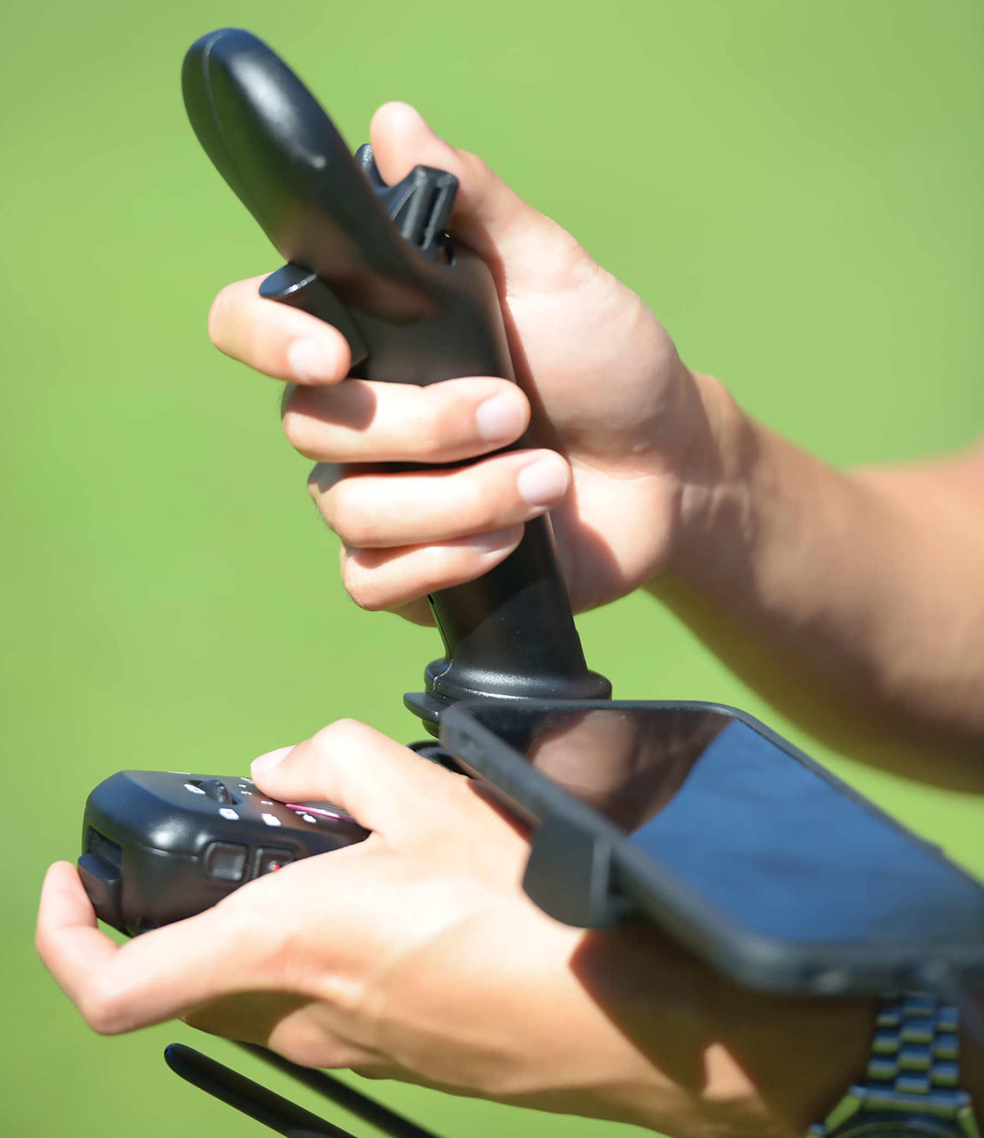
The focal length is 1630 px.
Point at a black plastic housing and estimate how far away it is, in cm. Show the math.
Pixel: (387, 330)
Edges: (233, 29), (557, 694)
Size in pixels = sqrt((557 - 233)**2 + (694 - 29)**2) = 740 px
Real size ~ 17.0 cm
Depth = focal length * real size / size in pixels = 1630 * 17.0 / 740 = 37.4 cm
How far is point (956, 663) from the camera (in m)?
0.573
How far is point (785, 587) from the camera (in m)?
0.551
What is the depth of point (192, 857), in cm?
35.0
